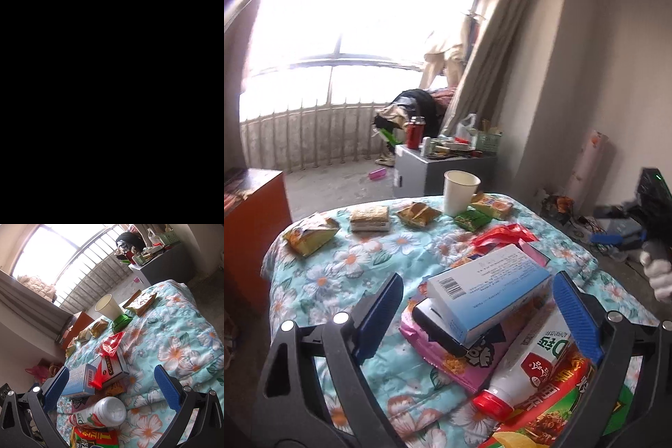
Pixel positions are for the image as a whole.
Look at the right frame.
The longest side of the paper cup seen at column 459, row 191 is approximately 3.6 in.
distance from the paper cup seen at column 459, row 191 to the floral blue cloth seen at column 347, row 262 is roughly 9.5 in
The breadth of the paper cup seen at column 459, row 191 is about 2.5 in.
